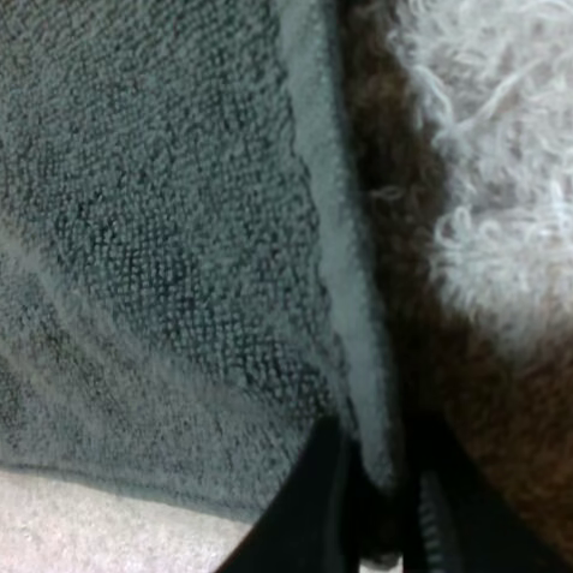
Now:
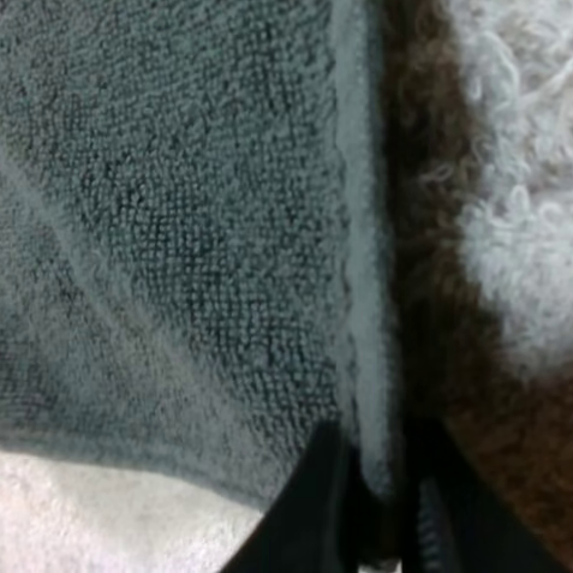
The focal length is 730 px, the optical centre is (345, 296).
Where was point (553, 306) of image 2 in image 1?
[511, 319]
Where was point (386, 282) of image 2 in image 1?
moved
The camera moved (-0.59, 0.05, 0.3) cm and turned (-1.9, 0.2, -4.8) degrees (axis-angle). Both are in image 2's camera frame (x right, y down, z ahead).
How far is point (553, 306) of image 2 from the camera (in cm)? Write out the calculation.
Same point in image 1: (511, 319)
Lens distortion: small
Corrected for the turn = (511, 319) rotated by (1.9, -0.2, 4.8) degrees = (507, 308)
Shift in x = 507 - 553 = -46 px
Pixels from centre = 507 - 345 = 162 px
Depth = (focal length · move right - pixels from centre · move ahead) / shift = (730 · (-0.59) - 162 · 0.3) / (-46) = (-430.7 - 48.6) / (-46) = -479.3 / (-46) = 10.4 cm
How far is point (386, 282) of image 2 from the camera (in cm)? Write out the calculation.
Same point in image 1: it moved, so can't triangulate
Depth by eye ≈ 10.4 cm
